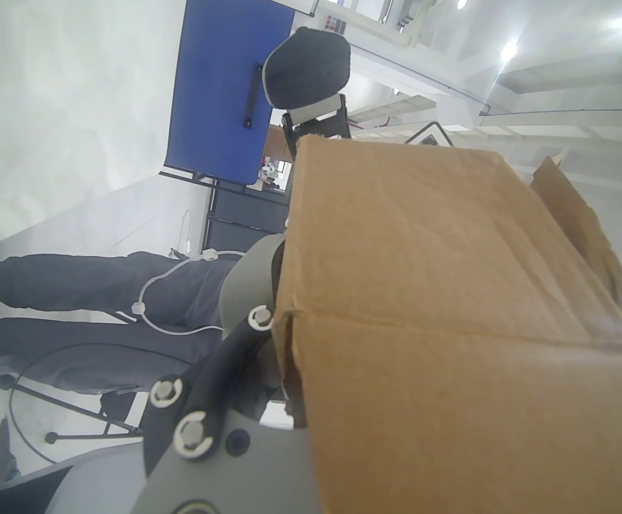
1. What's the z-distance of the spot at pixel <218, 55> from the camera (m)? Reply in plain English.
The spot at pixel <218, 55> sits 0.565 m from the camera.
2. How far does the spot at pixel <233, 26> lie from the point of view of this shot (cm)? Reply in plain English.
The camera sees the spot at pixel <233, 26> at a depth of 55.2 cm.
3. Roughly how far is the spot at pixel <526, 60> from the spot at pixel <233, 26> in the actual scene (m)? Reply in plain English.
A string stretched from the spot at pixel <526, 60> to the spot at pixel <233, 26> would measure 5.676 m.
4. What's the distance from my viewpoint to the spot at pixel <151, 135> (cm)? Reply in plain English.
The distance between the lens and the spot at pixel <151, 135> is 42.7 cm.
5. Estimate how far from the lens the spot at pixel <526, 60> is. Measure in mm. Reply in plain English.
The spot at pixel <526, 60> appears at a camera distance of 4034 mm.
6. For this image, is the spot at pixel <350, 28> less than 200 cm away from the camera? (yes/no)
No
